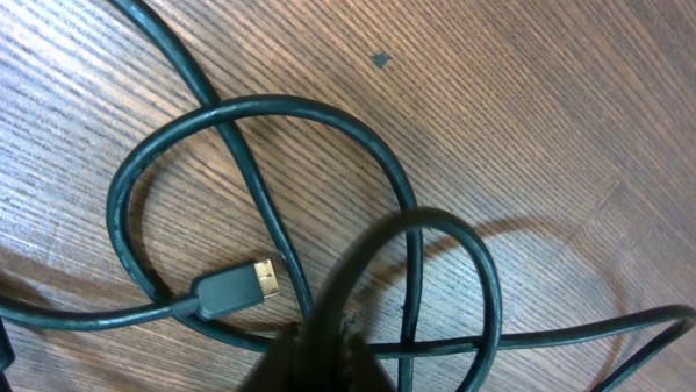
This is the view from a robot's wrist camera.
Q1. Checking alignment with the plug @ (235,289): does the arm go left or right?
A) right
B) left
A1. B

Q2. After a 69 millimetres push forward along its pointing axis, is the end effector still shy of the plug @ (235,289)?
A) Yes
B) No
A2. B

